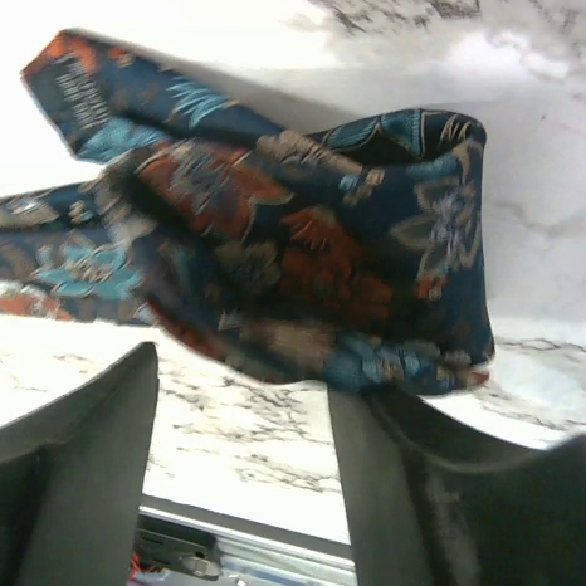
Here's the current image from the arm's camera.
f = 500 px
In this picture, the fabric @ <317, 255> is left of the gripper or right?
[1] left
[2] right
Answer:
2
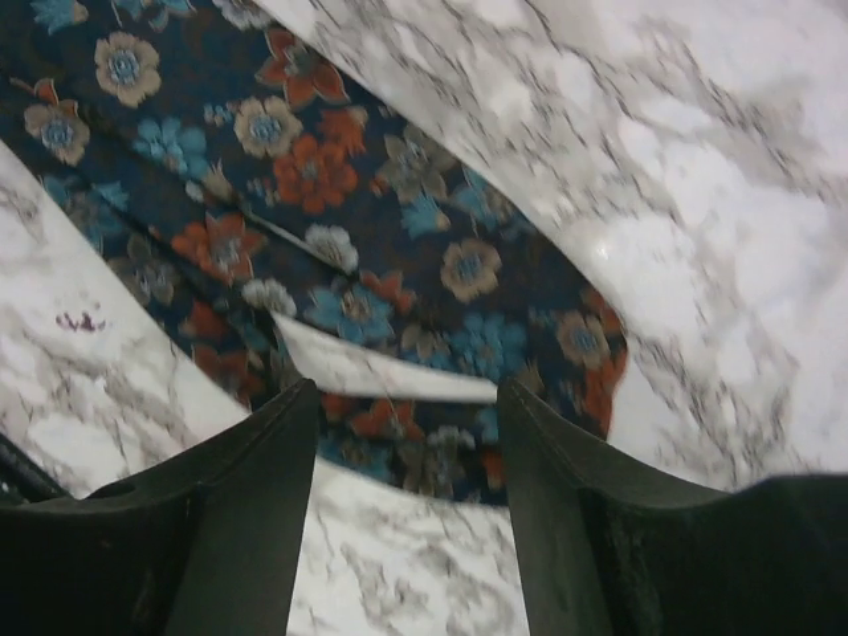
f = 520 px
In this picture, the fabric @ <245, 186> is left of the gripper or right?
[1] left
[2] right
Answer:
1
